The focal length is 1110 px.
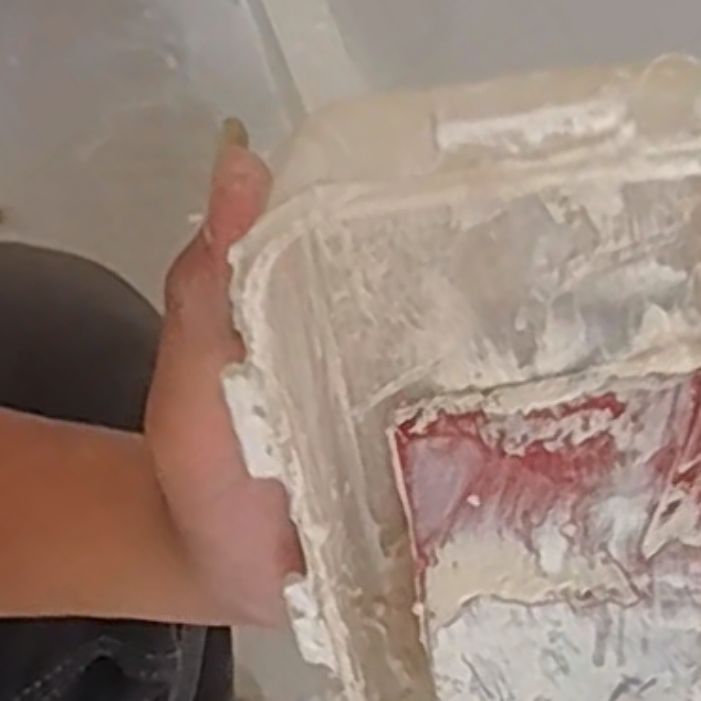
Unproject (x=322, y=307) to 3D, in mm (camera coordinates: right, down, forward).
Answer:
(-5, -8, 231)

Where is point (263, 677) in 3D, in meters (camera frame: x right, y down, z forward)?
(-0.066, 0.248, 0.821)

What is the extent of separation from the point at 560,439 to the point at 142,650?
0.21 m

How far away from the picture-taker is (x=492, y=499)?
234 mm

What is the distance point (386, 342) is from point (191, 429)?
0.148 ft

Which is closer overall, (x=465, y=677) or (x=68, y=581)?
(x=465, y=677)

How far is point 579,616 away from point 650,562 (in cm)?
1.9

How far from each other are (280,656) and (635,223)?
2.179ft

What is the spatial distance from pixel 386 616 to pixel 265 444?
0.08m

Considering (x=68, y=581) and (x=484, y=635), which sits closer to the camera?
(x=484, y=635)

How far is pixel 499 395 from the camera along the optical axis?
0.24 m

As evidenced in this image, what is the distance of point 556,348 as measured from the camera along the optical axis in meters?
0.23

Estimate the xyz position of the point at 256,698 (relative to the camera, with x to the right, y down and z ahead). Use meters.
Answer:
(-0.071, 0.262, 0.815)

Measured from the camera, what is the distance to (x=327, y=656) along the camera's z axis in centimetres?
22.8

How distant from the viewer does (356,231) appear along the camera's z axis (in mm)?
221

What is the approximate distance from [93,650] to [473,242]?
0.24m

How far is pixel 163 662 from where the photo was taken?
0.39 m

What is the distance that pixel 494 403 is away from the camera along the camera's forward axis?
23.8cm

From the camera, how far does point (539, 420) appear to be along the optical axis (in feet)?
0.78

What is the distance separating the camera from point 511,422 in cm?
23.7
